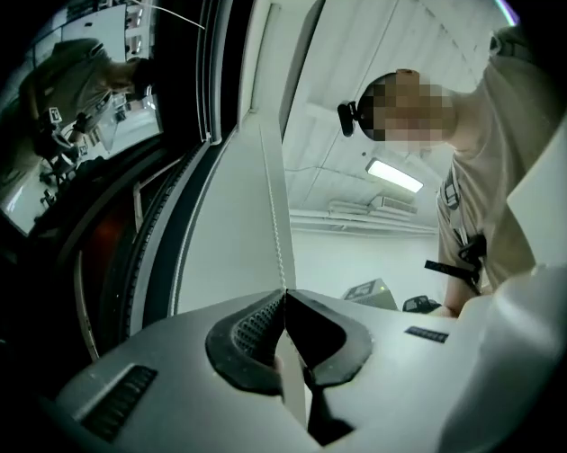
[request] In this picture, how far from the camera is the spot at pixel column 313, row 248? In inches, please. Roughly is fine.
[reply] 85 in
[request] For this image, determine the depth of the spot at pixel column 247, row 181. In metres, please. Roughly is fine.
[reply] 0.41 m
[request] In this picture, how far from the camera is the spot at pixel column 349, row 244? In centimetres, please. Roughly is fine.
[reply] 234 cm
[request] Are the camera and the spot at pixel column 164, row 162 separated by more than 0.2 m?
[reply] yes
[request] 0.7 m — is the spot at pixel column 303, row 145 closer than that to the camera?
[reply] no
